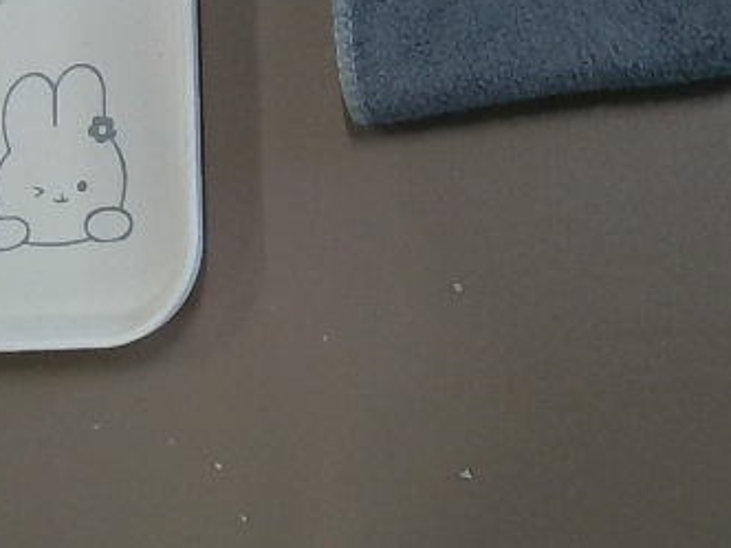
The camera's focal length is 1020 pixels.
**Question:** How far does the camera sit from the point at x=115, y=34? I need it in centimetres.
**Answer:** Roughly 34.7 cm.

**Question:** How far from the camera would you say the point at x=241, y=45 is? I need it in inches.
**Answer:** 13.2 in.

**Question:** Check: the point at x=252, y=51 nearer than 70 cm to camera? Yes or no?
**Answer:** yes

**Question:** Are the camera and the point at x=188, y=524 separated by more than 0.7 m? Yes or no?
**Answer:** no

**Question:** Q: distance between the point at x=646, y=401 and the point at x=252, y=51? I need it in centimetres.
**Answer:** ~16.5 cm

